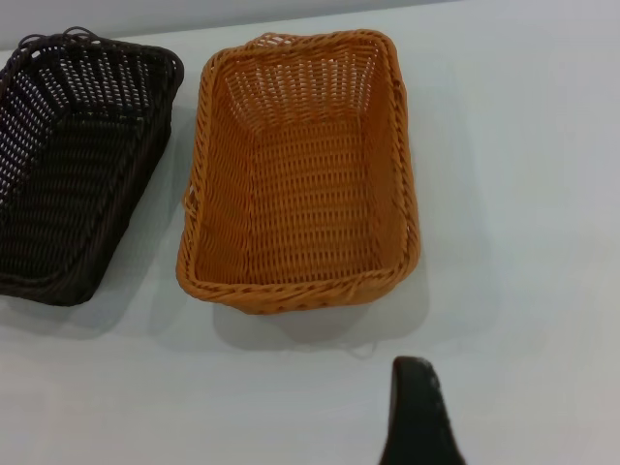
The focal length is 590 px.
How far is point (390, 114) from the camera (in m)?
0.517
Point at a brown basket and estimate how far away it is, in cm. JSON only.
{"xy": [301, 185], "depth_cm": 58.7}
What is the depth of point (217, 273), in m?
0.504
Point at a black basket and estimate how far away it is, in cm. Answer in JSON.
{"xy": [78, 165], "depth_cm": 65.2}
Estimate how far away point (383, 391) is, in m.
0.476
